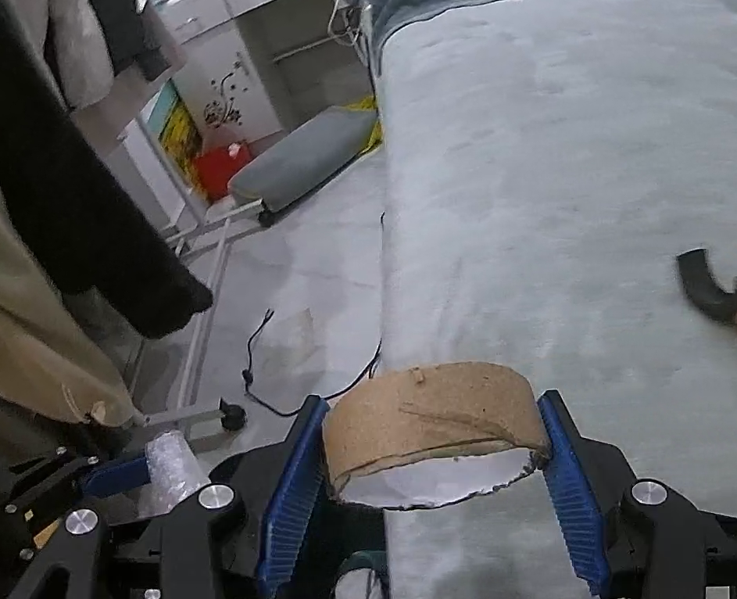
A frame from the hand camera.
Checking: how far is the surface at x=320, y=108 from my camera right now? Report lengths in meters. A rough figure will do.
1.78 metres
Work out how far the surface at x=222, y=374 is from the camera's viewpoint. Report lengths in meters. A rough figure will do.
0.95 metres
the surface at x=413, y=277 vs the surface at x=212, y=167, which is further away
The surface at x=212, y=167
Checking: how far is the surface at x=564, y=440 from my camera right now? Report lengths in meters. A rough figure will do.
0.09 metres
Now find how far the surface at x=656, y=166 is from the surface at x=212, y=167. Report lengths in meters. A rough figure will do.
1.45 metres
Assess if the surface at x=656, y=166 is at a larger distance from the camera than the surface at x=356, y=413. (Y/N)
Y
Roughly how far is the surface at x=356, y=413 from the surface at x=320, y=108 in the actual scene? Report lengths in meters. A rough figure will do.
1.86 metres
